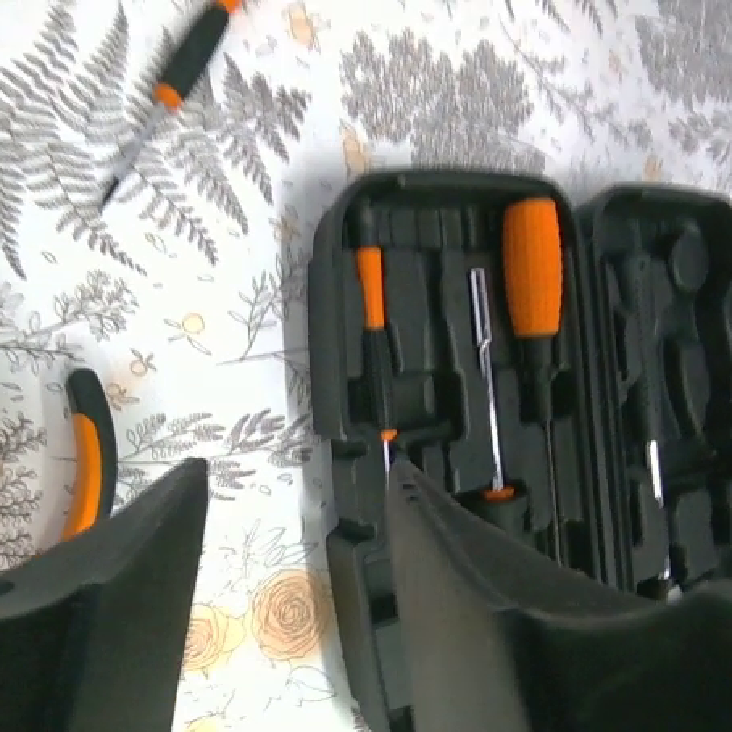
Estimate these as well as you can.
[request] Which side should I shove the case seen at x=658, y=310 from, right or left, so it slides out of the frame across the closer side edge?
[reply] left
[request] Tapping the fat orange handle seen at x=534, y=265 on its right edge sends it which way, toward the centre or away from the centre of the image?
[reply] toward the centre
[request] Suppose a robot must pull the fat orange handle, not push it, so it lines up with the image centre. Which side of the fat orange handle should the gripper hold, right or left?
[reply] left
